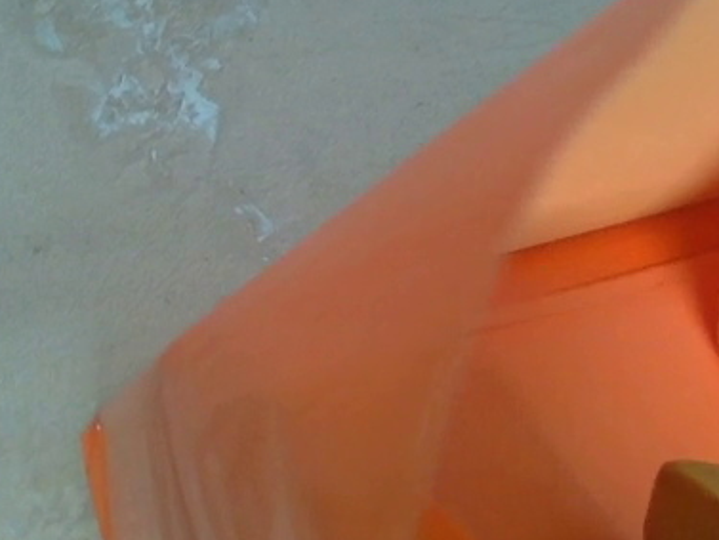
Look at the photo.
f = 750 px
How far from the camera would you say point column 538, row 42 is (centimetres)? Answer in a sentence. Relative to the camera, point column 538, row 42 sits at a depth of 31.3 centimetres.
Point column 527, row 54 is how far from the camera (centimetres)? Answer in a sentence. The z-distance from the camera to point column 527, row 54 is 30.9 centimetres.
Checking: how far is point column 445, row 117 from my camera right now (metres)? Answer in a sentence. Measured from the camera, point column 445, row 117 is 0.288 metres away.
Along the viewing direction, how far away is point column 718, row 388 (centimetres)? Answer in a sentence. Point column 718, row 388 has a depth from the camera of 11.9 centimetres.
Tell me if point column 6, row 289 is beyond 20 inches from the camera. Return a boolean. False
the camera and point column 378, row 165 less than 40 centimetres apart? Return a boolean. True
